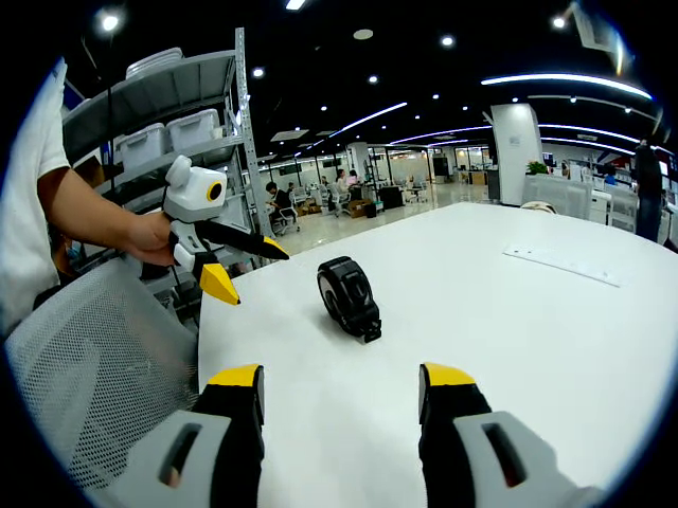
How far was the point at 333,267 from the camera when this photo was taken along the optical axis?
0.27 meters

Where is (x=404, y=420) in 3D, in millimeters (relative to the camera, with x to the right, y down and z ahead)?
(51, 133, 149)

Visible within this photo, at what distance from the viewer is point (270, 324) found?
1.064ft

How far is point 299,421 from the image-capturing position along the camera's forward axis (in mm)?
163

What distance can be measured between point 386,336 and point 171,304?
159.6 cm

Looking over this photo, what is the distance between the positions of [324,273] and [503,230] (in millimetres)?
565

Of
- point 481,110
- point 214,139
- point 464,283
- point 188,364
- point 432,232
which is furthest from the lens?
point 481,110

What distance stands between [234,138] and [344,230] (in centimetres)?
308.4

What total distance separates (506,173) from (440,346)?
5.44 meters

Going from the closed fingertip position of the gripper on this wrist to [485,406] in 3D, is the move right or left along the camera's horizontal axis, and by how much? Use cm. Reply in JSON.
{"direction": "right", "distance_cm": 4.7}

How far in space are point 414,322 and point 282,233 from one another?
4.49 m

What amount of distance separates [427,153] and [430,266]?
577.3 centimetres

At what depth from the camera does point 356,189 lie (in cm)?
509.0

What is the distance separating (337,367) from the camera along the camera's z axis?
0.22m

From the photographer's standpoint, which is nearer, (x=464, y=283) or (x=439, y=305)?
(x=439, y=305)

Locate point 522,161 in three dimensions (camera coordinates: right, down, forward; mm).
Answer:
(3896, -2186, 3314)

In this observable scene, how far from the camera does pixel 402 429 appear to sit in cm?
14.1

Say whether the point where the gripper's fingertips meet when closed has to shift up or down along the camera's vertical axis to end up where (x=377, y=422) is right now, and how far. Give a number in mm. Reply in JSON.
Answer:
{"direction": "down", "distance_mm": 73}

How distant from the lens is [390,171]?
17.450 feet

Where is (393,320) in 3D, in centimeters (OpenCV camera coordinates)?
(6.7, 7.7, 28.5)

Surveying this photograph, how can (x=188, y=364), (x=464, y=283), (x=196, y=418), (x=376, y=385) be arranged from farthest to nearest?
(x=464, y=283) > (x=188, y=364) > (x=376, y=385) > (x=196, y=418)

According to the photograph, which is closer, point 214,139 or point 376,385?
point 376,385

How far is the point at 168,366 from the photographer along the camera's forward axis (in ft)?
0.67

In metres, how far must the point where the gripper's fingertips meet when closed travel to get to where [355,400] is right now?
0.09

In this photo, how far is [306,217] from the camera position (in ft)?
18.30

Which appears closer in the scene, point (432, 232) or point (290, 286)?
point (290, 286)

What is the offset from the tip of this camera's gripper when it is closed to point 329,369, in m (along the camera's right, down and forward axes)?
(-0.018, 0.055, 0.097)
